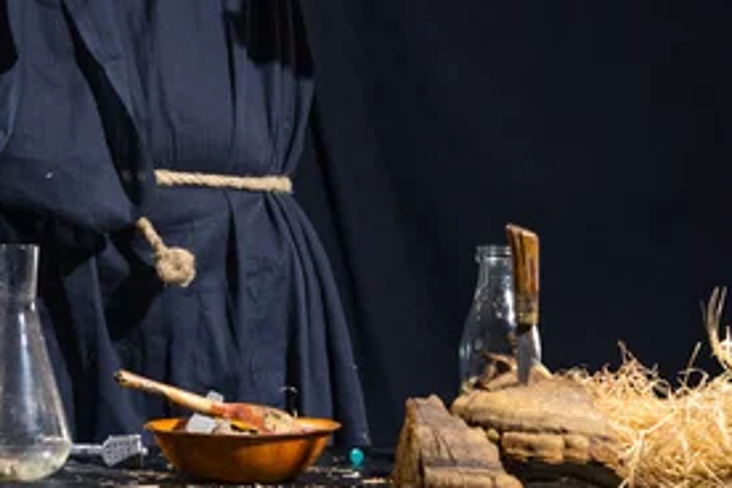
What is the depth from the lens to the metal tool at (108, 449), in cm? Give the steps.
Edge pixels: (68, 456), (148, 448)
Actual size across the view ~ 5.6 cm
Size in pixels = sqrt((148 - 68)**2 + (456 - 448)**2) = 80 px
Focal length ~ 4310 px
Depth = focal length * actual size / size in pixels = 4310 * 5.6 / 80 = 301.7 cm
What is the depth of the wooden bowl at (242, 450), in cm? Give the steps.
Edge pixels: (146, 430), (339, 429)
Actual size across the view ~ 12.9 cm
Size in pixels = sqrt((339 - 146)**2 + (430 - 429)**2) = 193 px
Depth = focal length * actual size / size in pixels = 4310 * 12.9 / 193 = 288.1 cm
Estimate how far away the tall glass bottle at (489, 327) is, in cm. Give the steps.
Edge pixels: (486, 244), (486, 382)
Actual size across the view ~ 9.9 cm
Size in pixels = 382 - 244 = 138 px
Depth = focal length * actual size / size in pixels = 4310 * 9.9 / 138 = 309.2 cm
